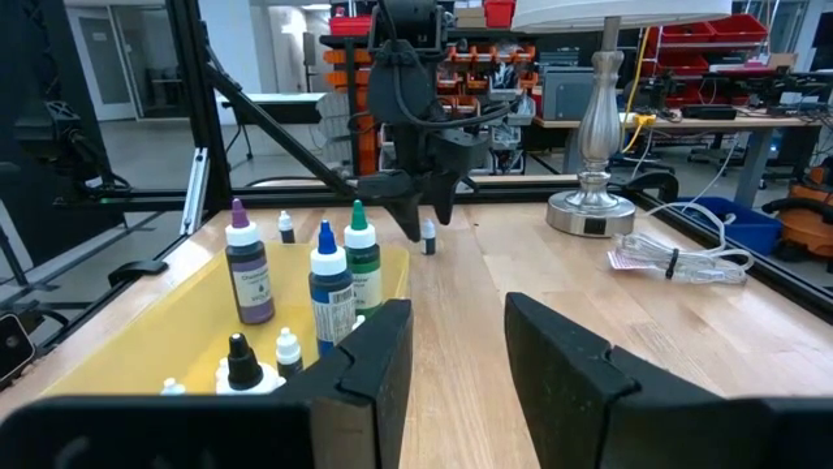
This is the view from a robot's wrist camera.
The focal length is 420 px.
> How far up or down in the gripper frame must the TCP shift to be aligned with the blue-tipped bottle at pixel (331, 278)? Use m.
0.085 metres down
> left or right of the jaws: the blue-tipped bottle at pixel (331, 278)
left
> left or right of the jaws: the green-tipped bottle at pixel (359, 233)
left
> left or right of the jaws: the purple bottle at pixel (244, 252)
left
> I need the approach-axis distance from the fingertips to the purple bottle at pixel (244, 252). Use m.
0.249 metres
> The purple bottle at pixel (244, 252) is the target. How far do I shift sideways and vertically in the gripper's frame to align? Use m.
0.167 metres to the left / 0.089 metres down
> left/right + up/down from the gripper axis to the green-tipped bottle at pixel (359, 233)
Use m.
0.062 metres to the left / 0.070 metres down
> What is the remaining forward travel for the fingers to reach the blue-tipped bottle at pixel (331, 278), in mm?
190 millimetres
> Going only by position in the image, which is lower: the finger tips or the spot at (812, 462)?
the spot at (812, 462)
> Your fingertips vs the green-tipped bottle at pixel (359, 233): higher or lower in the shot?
lower
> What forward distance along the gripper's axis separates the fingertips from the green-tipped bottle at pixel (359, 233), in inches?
9.6 inches
